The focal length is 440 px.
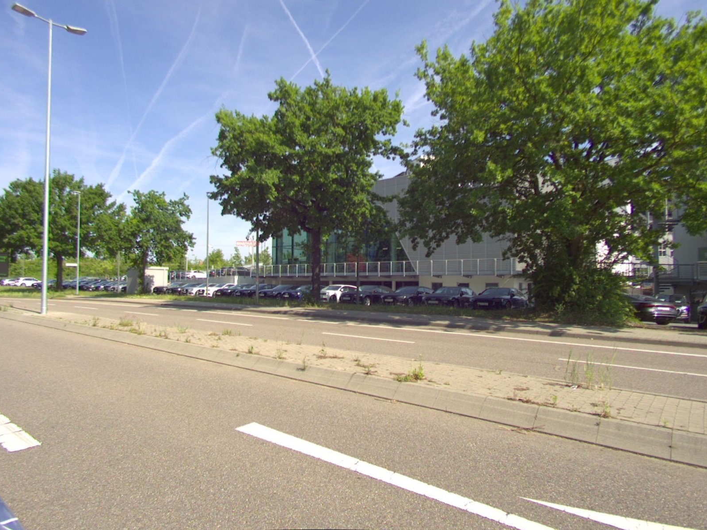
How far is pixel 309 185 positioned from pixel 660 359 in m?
15.1

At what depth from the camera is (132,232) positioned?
110ft

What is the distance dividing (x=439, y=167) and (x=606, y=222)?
21.3 feet

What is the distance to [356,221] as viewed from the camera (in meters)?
22.7

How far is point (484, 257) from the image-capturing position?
3768 centimetres

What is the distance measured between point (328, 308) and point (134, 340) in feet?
45.5

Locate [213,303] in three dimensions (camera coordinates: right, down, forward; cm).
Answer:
(-924, 247, 2844)

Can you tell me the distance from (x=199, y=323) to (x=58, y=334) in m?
4.58

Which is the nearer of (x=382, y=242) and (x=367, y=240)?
(x=367, y=240)

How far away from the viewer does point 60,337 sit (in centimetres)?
1028

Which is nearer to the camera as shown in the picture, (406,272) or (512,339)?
(512,339)

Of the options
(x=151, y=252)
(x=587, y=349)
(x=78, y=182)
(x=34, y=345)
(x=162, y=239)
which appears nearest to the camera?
(x=34, y=345)

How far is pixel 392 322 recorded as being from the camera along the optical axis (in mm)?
16979

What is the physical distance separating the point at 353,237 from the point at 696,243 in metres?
25.9

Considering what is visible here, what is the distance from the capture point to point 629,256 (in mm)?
18096

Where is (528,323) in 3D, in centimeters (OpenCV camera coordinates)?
(601, 198, 1572)

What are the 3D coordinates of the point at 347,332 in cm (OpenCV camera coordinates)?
(-19, 192, 1297)

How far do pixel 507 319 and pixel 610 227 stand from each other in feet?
16.4

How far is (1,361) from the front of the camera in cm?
732

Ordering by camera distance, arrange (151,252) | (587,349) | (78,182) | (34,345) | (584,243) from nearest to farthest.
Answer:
(34,345)
(587,349)
(584,243)
(151,252)
(78,182)

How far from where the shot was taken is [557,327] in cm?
1486

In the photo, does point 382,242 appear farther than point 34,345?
Yes

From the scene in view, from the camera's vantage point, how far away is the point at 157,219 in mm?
34615
